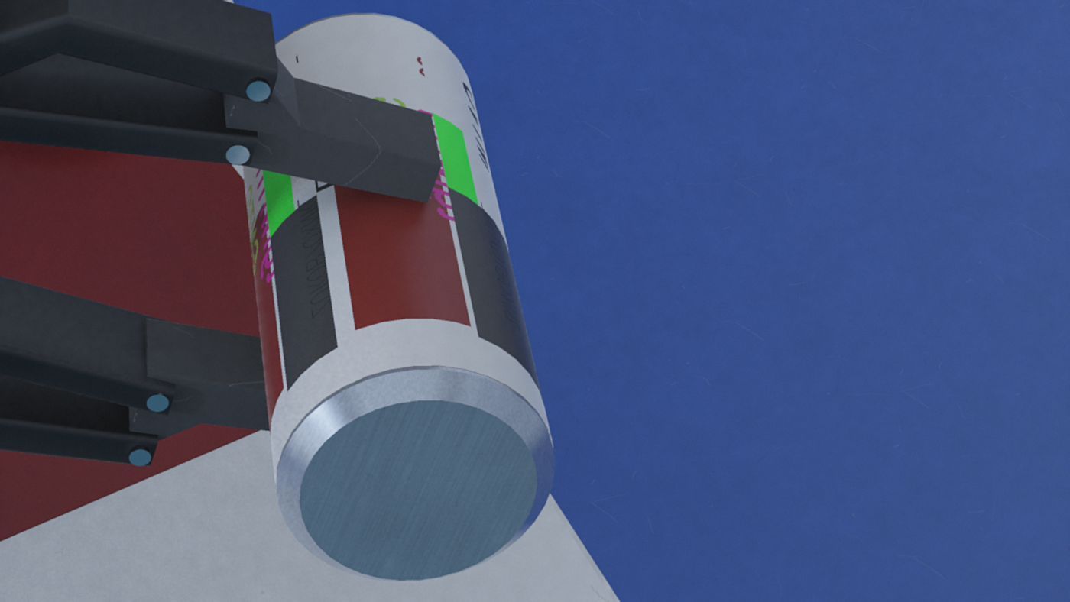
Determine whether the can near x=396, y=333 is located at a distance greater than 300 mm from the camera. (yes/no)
Yes
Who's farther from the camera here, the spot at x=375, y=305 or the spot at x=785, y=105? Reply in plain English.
Farther: the spot at x=785, y=105
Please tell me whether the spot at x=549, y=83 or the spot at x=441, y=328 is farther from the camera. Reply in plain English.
Looks like the spot at x=549, y=83.
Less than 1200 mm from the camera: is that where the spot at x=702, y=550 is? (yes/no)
No
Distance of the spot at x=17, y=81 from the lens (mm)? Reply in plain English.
517 mm from the camera.
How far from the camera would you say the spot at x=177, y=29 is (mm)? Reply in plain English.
That's 511 mm.
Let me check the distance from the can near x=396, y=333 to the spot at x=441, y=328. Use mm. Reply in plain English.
9 mm
